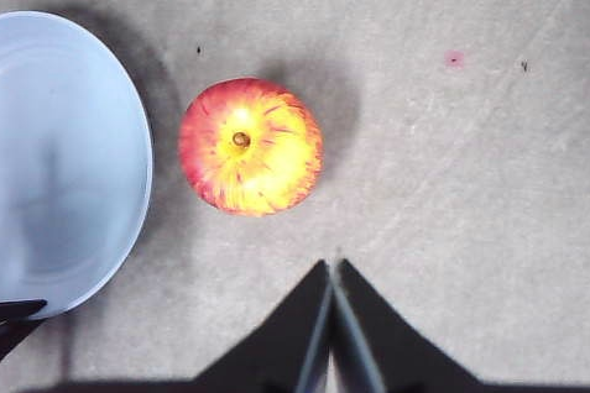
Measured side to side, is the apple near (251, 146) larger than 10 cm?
no

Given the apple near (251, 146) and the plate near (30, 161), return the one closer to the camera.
the apple

